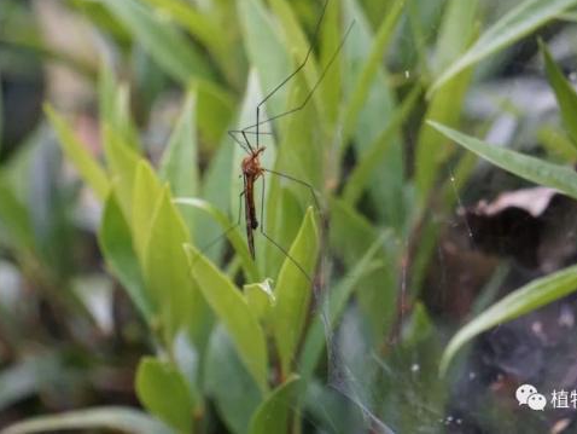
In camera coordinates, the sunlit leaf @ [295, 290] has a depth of 24.3 cm.
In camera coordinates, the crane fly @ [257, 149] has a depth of 26.0 cm.
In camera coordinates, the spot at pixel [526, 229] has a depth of 26.2 cm.
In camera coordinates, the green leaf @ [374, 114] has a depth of 29.1 cm.
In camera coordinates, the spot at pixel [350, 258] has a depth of 26.4 cm.
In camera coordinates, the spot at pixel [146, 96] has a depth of 38.6 cm.
